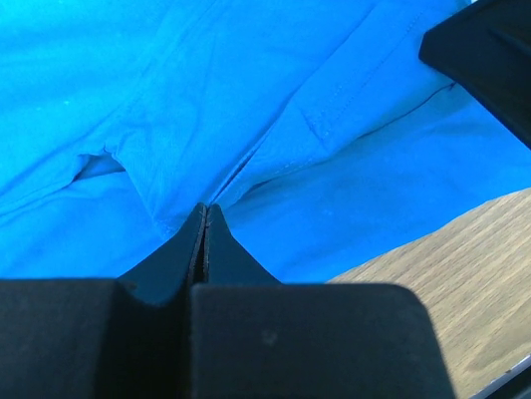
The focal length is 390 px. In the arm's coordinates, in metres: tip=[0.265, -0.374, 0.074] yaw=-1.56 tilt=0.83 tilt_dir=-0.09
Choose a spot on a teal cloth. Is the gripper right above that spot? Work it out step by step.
Teal cloth: at (202, 71)
Spot straight below the gripper: (201, 198)
Offset right in the picture ≈ 0.001 m
Offset up in the picture ≈ 0.062 m
Picture right, in the arm's axes = (cos(yaw), sin(yaw)) = (cos(-1.56), sin(-1.56)) = (0.011, -1.000)
Picture up, in the arm's axes = (-sin(yaw), cos(yaw)) = (1.000, 0.011)
Move = offset right × picture right + offset up × picture up = 0.001 × (0.011, -1.000) + 0.062 × (1.000, 0.011) = (0.062, 0.000) m
New position = tip + move = (0.265, -0.374) + (0.062, 0.000) = (0.327, -0.374) m
Length of the move = √(0.062² + 0.000²) = 0.062 m
Lined up (within 0.02 m)? 0.062 ≥ 0.02, so no
